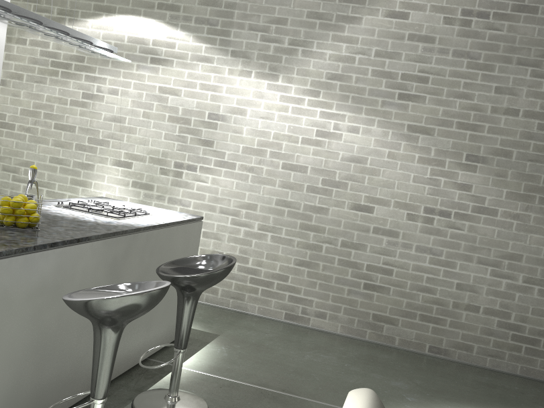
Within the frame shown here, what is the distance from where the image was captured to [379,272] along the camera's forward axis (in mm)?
5402

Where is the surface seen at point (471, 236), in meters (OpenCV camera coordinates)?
(1.76, 0.29, 5.18)

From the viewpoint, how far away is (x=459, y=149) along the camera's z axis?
517 centimetres

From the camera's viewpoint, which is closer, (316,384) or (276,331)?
(316,384)

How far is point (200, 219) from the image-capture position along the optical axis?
468 centimetres

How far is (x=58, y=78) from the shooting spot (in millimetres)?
6155

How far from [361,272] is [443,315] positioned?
825mm

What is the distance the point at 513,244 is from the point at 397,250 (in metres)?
1.00

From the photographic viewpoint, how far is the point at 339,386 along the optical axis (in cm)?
424

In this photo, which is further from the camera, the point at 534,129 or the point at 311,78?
the point at 311,78

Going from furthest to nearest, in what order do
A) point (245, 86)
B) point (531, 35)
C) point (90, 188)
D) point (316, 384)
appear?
point (90, 188)
point (245, 86)
point (531, 35)
point (316, 384)

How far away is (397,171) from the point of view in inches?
210

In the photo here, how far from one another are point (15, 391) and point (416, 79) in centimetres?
399

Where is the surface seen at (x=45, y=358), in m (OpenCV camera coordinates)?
(-1.12, 0.76, 2.99)

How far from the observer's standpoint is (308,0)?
5.47 m

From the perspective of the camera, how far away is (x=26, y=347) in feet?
9.25

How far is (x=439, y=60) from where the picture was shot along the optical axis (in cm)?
519

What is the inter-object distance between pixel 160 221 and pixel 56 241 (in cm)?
123

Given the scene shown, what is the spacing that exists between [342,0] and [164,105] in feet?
6.44

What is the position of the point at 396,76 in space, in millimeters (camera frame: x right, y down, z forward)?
(1116, -1142, 5287)

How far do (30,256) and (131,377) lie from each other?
1.44 m

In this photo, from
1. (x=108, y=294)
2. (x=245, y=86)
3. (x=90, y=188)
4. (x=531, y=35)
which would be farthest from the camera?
(x=90, y=188)

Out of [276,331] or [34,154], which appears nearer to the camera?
[276,331]
